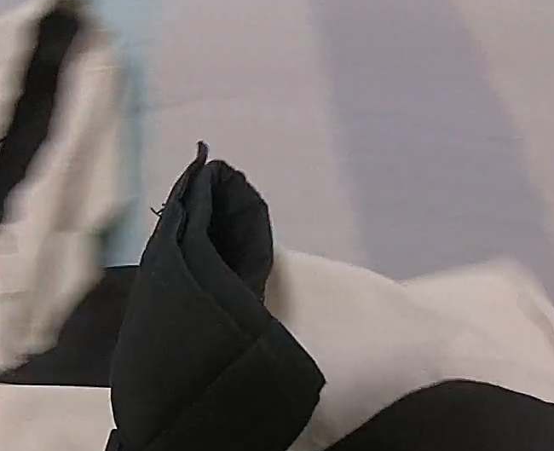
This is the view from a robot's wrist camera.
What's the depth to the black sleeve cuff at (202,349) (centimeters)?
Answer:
Approximately 8.8 centimeters.
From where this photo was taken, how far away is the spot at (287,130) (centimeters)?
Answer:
Approximately 38.1 centimeters.
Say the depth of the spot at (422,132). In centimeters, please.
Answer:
Approximately 36.6 centimeters.
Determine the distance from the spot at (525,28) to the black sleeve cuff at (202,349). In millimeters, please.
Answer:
Approximately 461 millimeters.
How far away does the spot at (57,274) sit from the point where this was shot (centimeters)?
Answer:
Approximately 29.3 centimeters.
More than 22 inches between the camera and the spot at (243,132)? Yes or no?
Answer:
No.
